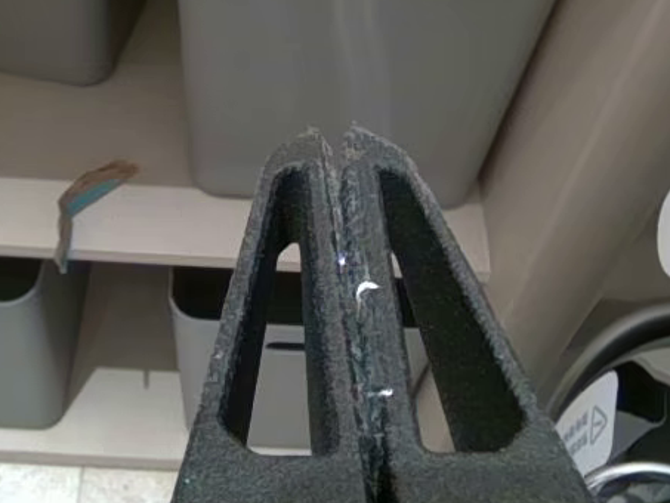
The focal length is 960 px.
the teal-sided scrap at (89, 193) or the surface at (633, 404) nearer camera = The surface at (633, 404)
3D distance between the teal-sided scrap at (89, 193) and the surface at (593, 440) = 17.0 inches
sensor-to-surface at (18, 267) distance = 38.7 inches
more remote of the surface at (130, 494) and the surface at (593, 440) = The surface at (130, 494)
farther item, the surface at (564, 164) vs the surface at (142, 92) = The surface at (142, 92)
